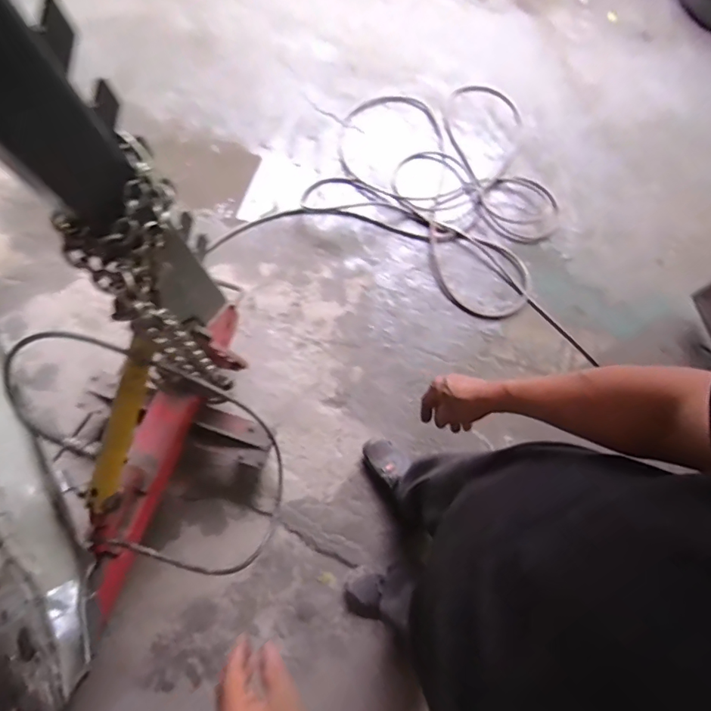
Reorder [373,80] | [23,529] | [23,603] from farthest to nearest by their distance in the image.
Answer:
[373,80] → [23,529] → [23,603]

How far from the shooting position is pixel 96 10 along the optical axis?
1.865m

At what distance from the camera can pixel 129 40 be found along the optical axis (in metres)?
1.860

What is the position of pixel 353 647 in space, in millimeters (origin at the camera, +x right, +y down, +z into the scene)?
(-5, 753, 1216)

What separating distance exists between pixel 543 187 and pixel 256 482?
1.394m

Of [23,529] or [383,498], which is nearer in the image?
[23,529]

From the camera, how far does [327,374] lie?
4.891ft

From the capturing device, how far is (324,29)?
6.485ft

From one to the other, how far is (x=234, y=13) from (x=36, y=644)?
7.466ft

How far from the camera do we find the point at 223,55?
191.0 centimetres

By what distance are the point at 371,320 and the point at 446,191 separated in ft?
1.899

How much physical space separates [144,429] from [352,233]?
0.943m

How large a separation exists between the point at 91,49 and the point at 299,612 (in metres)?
2.124

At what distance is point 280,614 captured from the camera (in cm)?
125.4

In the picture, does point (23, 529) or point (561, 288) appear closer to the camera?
point (23, 529)

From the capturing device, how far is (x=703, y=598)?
0.202m

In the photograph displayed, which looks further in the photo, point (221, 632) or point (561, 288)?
point (561, 288)

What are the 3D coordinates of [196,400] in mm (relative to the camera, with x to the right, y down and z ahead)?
(-421, 119, 1246)

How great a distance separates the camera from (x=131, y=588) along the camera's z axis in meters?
1.256

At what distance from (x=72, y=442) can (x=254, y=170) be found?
3.787 ft

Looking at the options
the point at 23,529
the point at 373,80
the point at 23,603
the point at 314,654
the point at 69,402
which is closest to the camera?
the point at 23,603

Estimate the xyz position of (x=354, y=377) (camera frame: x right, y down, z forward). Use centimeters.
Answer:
(-0.4, 6.8, 149.1)

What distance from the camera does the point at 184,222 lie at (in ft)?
3.334
